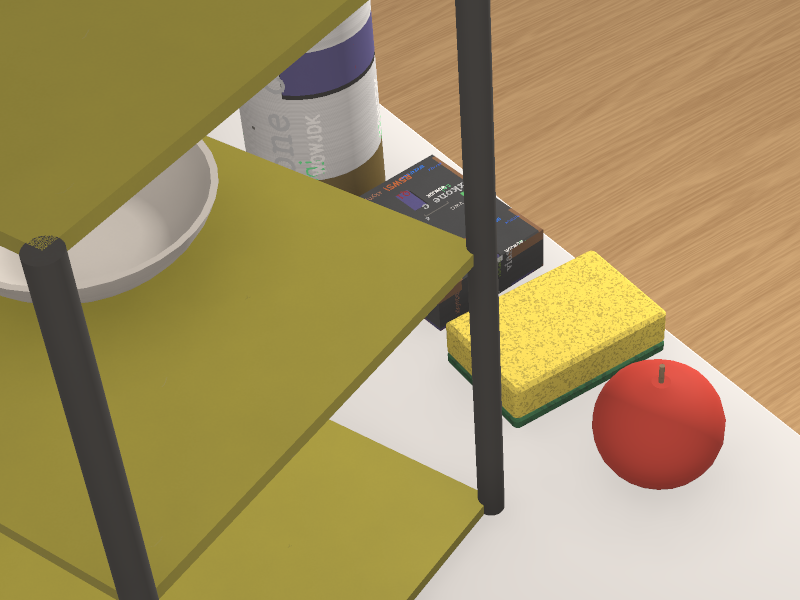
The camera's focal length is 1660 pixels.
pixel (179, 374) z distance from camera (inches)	24.5
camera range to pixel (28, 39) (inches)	20.3
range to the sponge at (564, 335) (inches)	32.1
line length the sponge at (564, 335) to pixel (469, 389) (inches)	2.2
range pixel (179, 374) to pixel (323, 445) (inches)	7.4
